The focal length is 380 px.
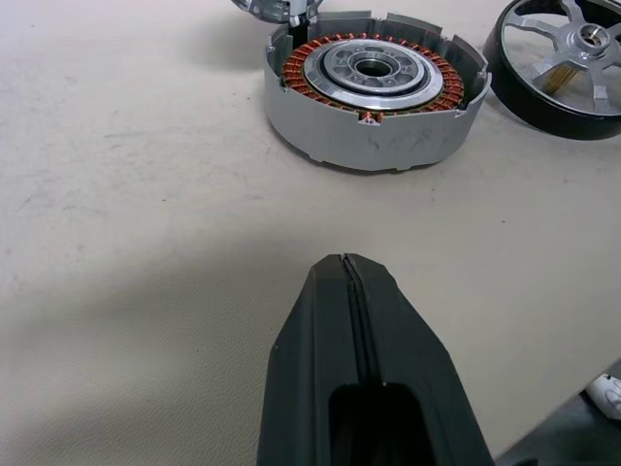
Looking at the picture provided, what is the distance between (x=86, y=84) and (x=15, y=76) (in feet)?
0.121

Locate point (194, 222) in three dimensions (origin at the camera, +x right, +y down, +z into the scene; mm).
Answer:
(-41, -3, 136)

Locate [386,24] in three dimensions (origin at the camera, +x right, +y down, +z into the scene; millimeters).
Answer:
(39, -104, 190)

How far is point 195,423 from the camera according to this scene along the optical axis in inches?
3.76

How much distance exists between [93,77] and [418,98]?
0.160 m

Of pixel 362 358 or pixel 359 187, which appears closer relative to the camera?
pixel 362 358

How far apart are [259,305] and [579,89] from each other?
0.709 feet

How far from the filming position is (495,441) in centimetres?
9.7

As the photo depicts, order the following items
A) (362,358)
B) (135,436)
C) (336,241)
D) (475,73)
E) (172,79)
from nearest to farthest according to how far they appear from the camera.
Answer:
(362,358)
(135,436)
(336,241)
(475,73)
(172,79)

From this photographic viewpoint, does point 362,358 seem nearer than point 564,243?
Yes

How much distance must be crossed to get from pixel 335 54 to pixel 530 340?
13.6 cm

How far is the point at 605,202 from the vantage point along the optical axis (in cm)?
15.2

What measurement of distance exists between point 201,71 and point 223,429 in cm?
17.4

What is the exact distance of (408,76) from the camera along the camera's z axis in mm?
160

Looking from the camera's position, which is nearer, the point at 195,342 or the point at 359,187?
the point at 195,342

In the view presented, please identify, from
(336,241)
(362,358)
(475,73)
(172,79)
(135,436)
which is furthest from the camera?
(172,79)

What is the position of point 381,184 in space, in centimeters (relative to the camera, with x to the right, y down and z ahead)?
(2.9, -1.9, 15.3)

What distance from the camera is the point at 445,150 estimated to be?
0.499 feet

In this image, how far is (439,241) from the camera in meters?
0.135

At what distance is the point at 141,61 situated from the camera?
0.204 m

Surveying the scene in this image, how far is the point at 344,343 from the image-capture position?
6.4 centimetres

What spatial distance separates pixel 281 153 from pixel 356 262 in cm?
8.2

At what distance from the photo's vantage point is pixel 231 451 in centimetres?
9.2
